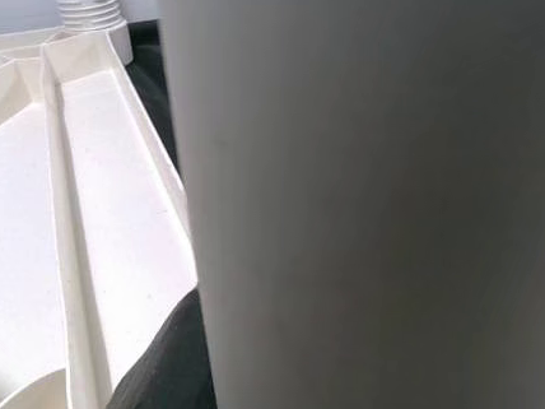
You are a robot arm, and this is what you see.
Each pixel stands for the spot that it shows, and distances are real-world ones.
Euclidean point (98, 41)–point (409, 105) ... 47.0 cm
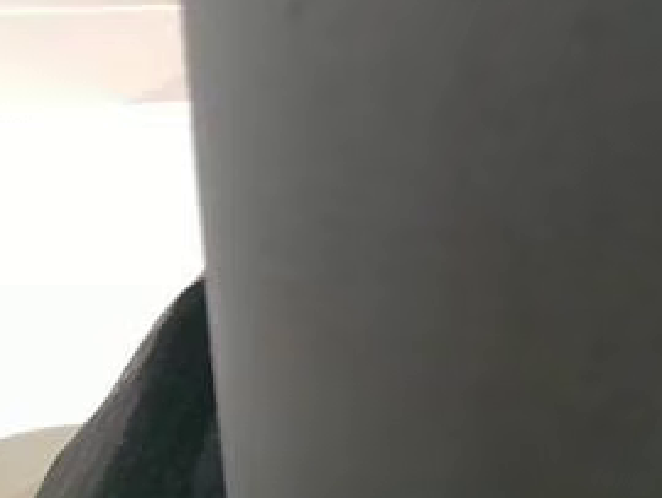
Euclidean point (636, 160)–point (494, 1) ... 1.0 cm
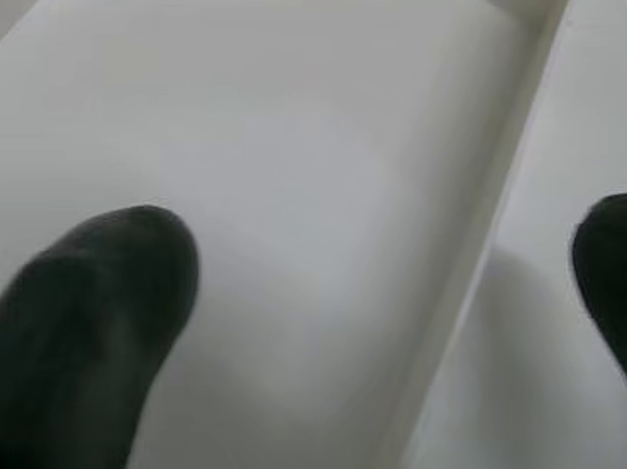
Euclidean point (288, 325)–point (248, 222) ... 2.4 cm
